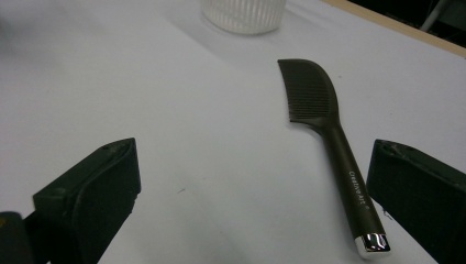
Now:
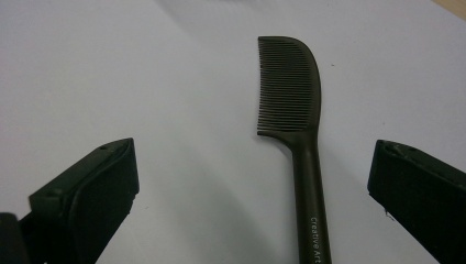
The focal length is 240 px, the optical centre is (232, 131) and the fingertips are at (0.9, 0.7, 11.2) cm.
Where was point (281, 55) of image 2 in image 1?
[298, 70]
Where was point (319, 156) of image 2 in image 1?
[344, 133]
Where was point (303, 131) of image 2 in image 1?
[327, 116]
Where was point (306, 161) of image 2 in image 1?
[334, 135]
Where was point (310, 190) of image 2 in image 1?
[343, 154]
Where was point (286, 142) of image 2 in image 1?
[313, 125]
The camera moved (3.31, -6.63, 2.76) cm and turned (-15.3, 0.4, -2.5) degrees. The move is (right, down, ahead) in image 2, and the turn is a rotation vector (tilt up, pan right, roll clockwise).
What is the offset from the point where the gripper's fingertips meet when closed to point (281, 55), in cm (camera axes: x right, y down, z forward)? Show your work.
Same point in image 1: (298, 70)
Lens distortion: small
Without the rotation = (298, 70) rotated by (15.3, -0.4, 2.5) degrees = (308, -1)
Parallax in y = -1 − 55 = -56 px
Pixels from centre = -1 − 131 = -132 px
Depth = (focal length × move down − pixels from centre × move ahead) ÷ parallax = (240 × (-6.63) − (-132) × 2.76) ÷ (-56) = (-1591.2 − (-364.32)) ÷ (-56) = -1226.88 ÷ (-56) = 21.9 cm
Right of the camera = (x − centre x) × depth ÷ focal length = (281 − 232) × 21.9 ÷ 240 = 4.5 cm
Down from the camera = (y − centre y) × depth ÷ focal length = (55 − 131) × 21.9 ÷ 240 = -6.9 cm
Offset = (right, down, depth) − fingertips = (4.5, -6.9, 21.9) − (0.9, 0.7, 11.2) = (3.6, -7.6, 10.7) cm
Is that point where the fingertips would close? no
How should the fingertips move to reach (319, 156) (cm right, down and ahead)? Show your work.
Same point in image 1: (344, 133)
Lens distortion: small
Without the rotation = (344, 133) rotated by (15.3, -0.4, 2.5) degrees = (347, 73)
Parallax in y = 73 − 156 = -83 px
Pixels from centre = 73 − 131 = -58 px
Depth = (focal length × move down − pixels from centre × move ahead) ÷ parallax = (240 × (-6.63) − (-58) × 2.76) ÷ (-83) = (-1591.2 − (-160.08)) ÷ (-83) = -1431.12 ÷ (-83) = 17.2 cm
Right of the camera = (x − centre x) × depth ÷ focal length = (319 − 232) × 17.2 ÷ 240 = 6.2 cm
Down from the camera = (y − centre y) × depth ÷ focal length = (156 − 131) × 17.2 ÷ 240 = 1.8 cm
Offset = (right, down, depth) − fingertips = (6.2, 1.8, 17.2) − (0.9, 0.7, 11.2) = (5.3, 1.1, 6.0) cm
Is that point where the fingertips would close? no
